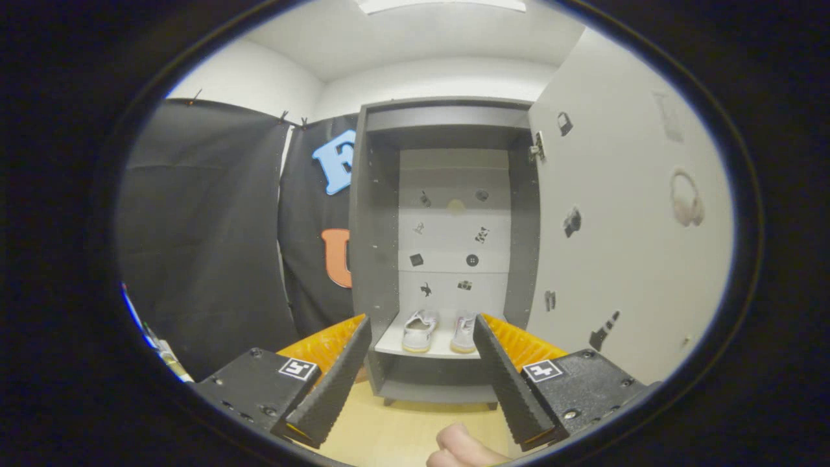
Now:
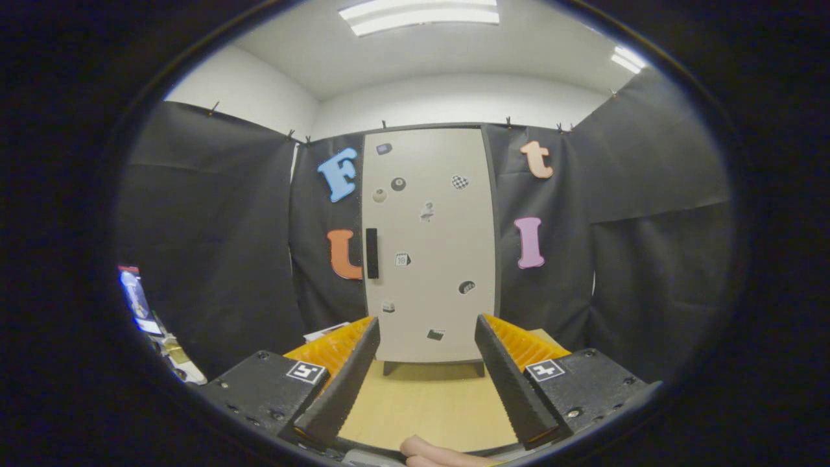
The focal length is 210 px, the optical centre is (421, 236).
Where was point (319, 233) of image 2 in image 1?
[312, 231]
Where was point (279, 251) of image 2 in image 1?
[266, 254]
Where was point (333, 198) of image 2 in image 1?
[330, 190]
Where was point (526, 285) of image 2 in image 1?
hidden
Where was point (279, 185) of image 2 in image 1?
[268, 175]
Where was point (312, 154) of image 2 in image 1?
[307, 138]
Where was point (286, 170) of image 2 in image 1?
[276, 157]
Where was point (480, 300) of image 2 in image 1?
hidden
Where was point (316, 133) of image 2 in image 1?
[315, 115]
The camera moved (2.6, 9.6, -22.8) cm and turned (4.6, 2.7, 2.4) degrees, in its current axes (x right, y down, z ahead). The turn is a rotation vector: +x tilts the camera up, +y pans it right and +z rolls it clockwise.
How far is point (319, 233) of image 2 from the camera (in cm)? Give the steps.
Match in image 1: (312, 231)
Lens distortion: too large to triangulate
Estimated depth ≈ 114.6 cm
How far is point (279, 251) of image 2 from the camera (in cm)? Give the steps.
Match in image 1: (266, 254)
Lens distortion: too large to triangulate
Estimated depth ≈ 99.7 cm
